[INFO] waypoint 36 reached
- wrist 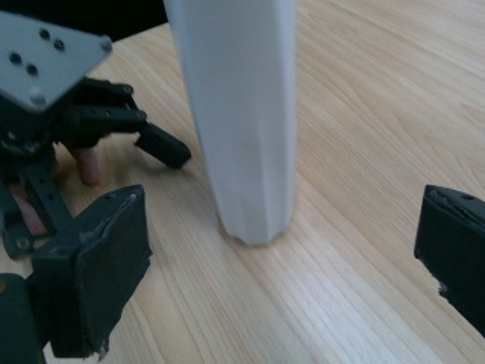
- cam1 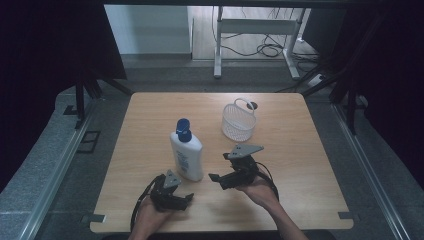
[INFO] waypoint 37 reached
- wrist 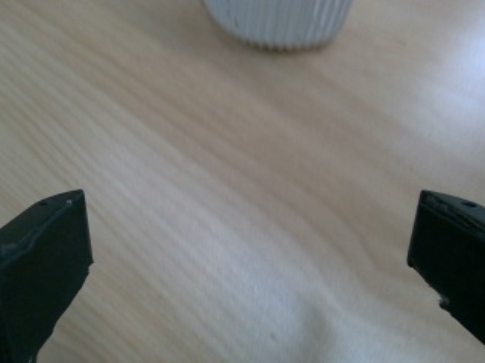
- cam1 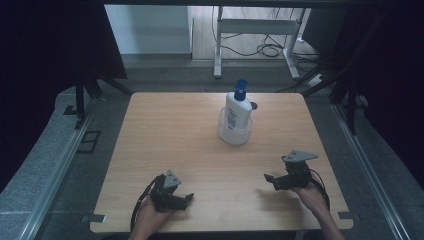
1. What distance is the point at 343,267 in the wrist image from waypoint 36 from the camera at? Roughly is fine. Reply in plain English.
Seen from the camera, the point at 343,267 in the wrist image from waypoint 36 lies at a depth of 20cm.
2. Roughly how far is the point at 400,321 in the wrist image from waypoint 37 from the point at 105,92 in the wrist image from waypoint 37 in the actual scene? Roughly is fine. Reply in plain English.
The distance from the point at 400,321 in the wrist image from waypoint 37 to the point at 105,92 in the wrist image from waypoint 37 is 20cm.
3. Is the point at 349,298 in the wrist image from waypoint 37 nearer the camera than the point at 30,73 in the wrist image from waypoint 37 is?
yes
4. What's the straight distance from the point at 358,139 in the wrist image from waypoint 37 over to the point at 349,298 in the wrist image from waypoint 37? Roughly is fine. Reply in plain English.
The straight-line distance between the point at 358,139 in the wrist image from waypoint 37 and the point at 349,298 in the wrist image from waypoint 37 is 9cm.
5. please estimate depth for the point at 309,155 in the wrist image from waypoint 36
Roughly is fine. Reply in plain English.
The point at 309,155 in the wrist image from waypoint 36 is at a depth of 26cm.
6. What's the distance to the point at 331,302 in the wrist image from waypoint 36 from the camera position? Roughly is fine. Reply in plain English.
The depth of the point at 331,302 in the wrist image from waypoint 36 is 19cm.
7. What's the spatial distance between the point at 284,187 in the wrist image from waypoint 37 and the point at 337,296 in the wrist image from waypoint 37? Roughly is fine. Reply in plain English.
The segment joining the point at 284,187 in the wrist image from waypoint 37 and the point at 337,296 in the wrist image from waypoint 37 has a length of 6cm.
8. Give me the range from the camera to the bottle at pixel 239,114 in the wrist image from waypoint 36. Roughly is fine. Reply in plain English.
The distance between the camera and the bottle at pixel 239,114 in the wrist image from waypoint 36 comes out to 14cm.
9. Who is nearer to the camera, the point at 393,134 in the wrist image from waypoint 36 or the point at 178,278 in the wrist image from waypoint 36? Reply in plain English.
When the point at 393,134 in the wrist image from waypoint 36 and the point at 178,278 in the wrist image from waypoint 36 are compared by distance to the camera, the closer is the point at 178,278 in the wrist image from waypoint 36.
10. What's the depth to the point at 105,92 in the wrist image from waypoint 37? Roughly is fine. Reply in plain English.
Looking through the camera, the point at 105,92 in the wrist image from waypoint 37 is about 20cm away.
